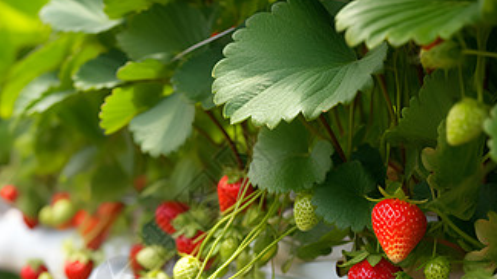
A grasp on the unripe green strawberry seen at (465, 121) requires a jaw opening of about 2 centimetres.
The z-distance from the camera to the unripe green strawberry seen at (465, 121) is 51 centimetres.
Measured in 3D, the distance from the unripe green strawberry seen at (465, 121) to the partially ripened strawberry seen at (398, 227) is 9 centimetres.
